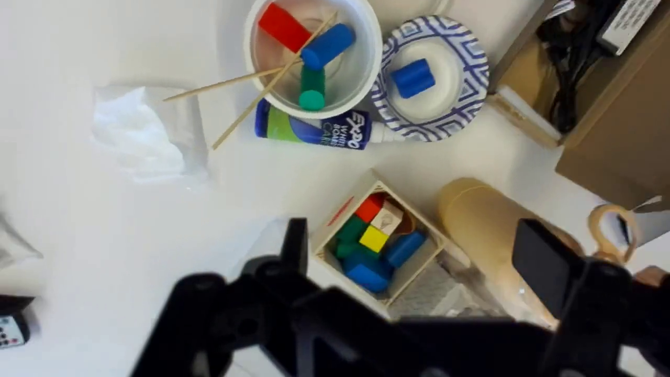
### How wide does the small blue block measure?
approximately 4.7 cm

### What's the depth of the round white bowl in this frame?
approximately 46.5 cm

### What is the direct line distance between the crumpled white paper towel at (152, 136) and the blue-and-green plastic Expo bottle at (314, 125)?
approximately 21.1 cm

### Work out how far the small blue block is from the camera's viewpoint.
approximately 48.8 cm

